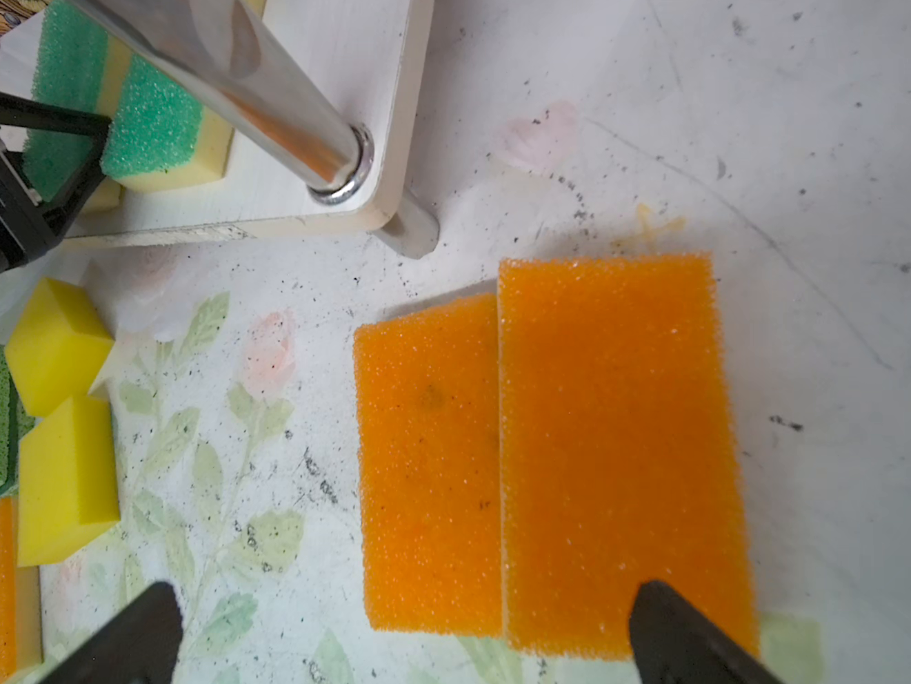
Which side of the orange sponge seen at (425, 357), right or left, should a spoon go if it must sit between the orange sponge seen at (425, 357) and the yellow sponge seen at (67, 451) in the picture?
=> left
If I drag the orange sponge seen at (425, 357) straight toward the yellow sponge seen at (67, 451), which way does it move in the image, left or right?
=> left
